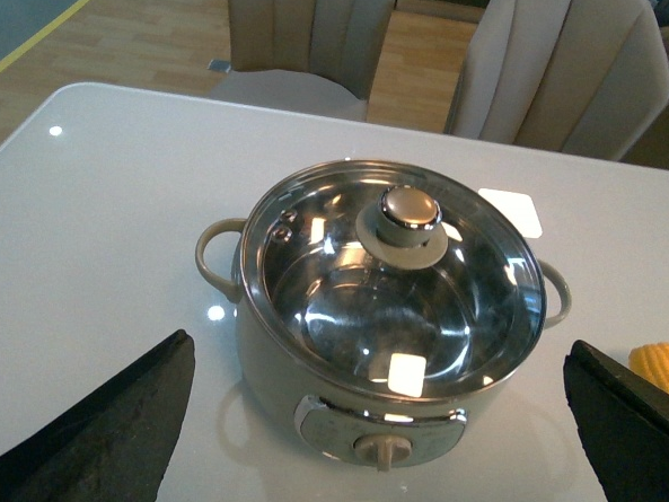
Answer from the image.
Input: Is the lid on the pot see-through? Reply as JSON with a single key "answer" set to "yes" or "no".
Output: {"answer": "yes"}
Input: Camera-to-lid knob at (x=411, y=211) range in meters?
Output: 0.31 meters from the camera.
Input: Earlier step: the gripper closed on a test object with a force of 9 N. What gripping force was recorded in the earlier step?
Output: 9 N
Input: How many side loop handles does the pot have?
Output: Two
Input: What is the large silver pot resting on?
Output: A white table
